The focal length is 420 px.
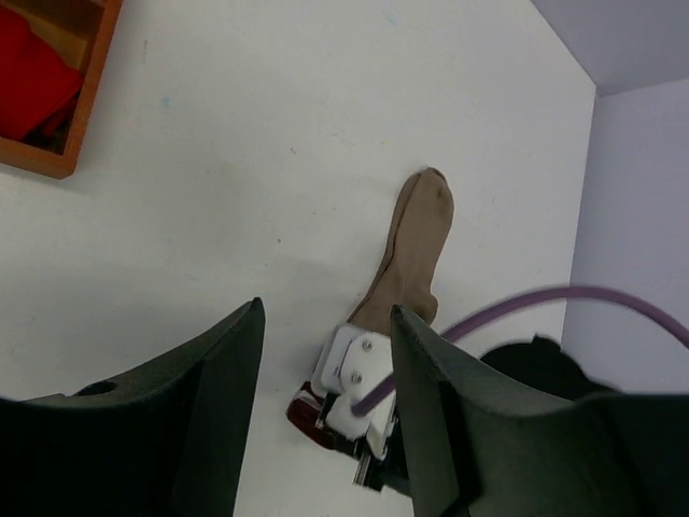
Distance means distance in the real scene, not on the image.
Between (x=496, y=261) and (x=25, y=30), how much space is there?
0.528 m

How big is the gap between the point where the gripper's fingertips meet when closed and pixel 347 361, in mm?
92

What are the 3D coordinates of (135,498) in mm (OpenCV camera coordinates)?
(-32, 37, 65)

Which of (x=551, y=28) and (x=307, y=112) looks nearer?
(x=307, y=112)

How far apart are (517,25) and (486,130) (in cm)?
16.6

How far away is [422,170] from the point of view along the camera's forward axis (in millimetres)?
456

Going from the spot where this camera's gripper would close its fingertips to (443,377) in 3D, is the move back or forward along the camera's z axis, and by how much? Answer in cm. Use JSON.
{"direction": "back", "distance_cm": 6.6}

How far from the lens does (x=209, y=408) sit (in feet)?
0.299

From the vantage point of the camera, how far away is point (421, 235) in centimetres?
45.9

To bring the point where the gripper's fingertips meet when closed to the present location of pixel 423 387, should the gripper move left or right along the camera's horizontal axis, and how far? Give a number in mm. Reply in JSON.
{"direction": "right", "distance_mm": 23}

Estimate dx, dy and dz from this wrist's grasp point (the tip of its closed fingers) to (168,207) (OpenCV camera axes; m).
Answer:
(-0.114, -0.055, 0.138)

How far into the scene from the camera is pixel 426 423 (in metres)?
0.086

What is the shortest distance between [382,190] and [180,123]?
0.202 m

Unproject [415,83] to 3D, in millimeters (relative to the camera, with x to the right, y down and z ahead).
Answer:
(76, -186, 440)

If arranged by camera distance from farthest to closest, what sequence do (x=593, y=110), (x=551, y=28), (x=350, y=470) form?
(x=593, y=110) > (x=551, y=28) > (x=350, y=470)

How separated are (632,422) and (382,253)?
0.395m

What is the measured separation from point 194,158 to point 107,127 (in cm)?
5.7

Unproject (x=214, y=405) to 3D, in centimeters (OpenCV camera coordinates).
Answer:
(-2.9, 3.2, 9.4)

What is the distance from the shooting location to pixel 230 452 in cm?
10.8

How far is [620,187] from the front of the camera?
743 mm

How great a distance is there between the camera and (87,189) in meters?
0.256

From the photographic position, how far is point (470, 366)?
0.090 meters

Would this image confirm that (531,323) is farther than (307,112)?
Yes

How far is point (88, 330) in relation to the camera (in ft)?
0.858

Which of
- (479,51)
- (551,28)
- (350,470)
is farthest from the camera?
(551,28)

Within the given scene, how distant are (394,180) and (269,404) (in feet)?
0.804
